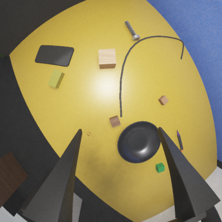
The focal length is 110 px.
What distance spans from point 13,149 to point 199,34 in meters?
2.40

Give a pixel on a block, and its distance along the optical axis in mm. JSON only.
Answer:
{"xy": [163, 100], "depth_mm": 335}

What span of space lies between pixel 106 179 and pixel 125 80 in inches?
15.22

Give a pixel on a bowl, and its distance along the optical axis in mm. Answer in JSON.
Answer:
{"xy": [138, 142], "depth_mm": 367}

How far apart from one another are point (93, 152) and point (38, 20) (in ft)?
1.91

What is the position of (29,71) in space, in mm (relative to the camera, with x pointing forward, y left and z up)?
(321, 316, 154)

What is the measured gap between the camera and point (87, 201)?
4.439ft

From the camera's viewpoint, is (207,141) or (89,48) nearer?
(89,48)

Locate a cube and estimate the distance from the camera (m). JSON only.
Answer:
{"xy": [114, 121], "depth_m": 0.330}

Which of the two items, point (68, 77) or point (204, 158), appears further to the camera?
point (204, 158)

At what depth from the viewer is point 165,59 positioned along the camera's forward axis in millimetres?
344

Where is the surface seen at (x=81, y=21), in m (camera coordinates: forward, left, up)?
(0.311, 0.116, 0.346)

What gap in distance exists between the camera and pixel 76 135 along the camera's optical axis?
0.342 feet

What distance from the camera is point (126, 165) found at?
14.92 inches

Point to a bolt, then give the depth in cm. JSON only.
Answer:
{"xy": [133, 33], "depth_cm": 30.9}

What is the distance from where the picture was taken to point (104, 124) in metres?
0.36

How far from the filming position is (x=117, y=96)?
0.35 m

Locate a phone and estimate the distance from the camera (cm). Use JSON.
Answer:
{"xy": [54, 55], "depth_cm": 31.4}

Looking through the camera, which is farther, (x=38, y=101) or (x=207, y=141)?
(x=207, y=141)

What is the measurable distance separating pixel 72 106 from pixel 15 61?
14.15 inches

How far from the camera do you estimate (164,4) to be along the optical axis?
301 millimetres

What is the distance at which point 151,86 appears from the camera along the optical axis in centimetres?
35.2
